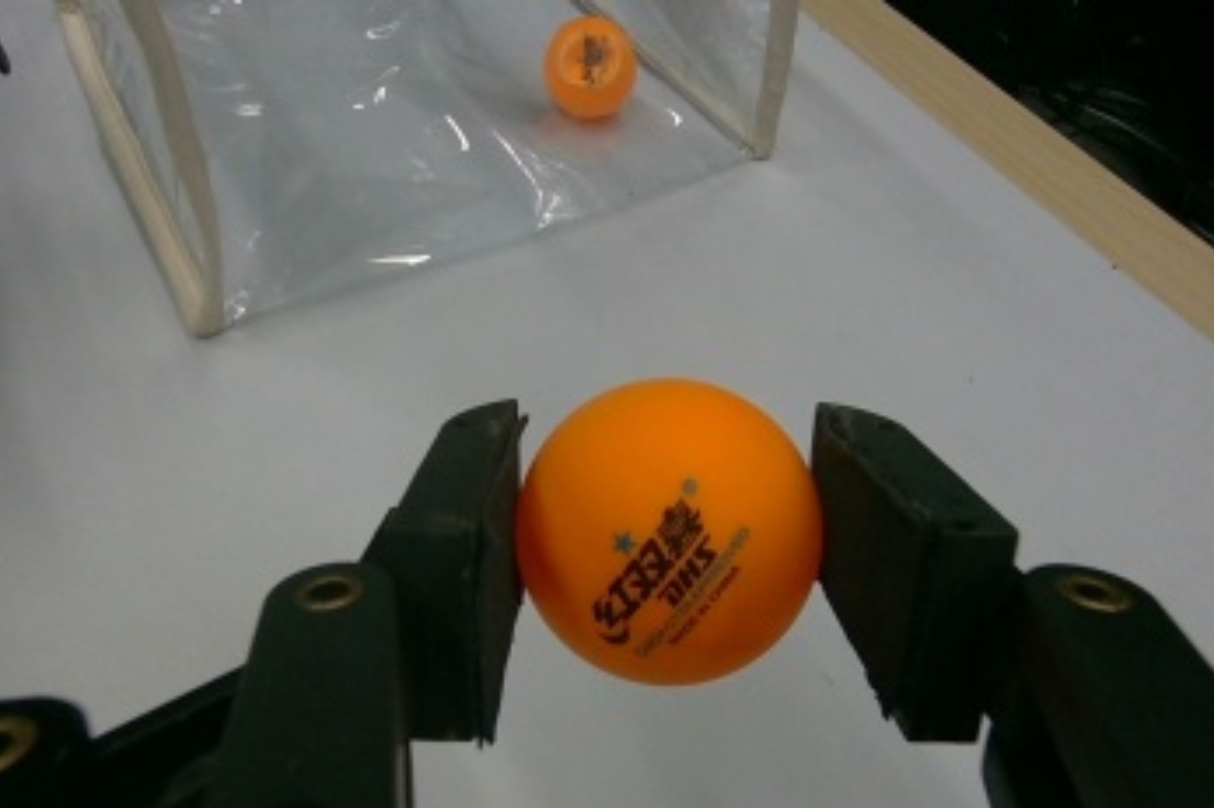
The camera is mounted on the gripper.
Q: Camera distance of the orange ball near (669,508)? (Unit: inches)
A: 3.2 inches
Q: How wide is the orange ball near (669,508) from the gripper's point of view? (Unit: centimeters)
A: 3.5 centimeters
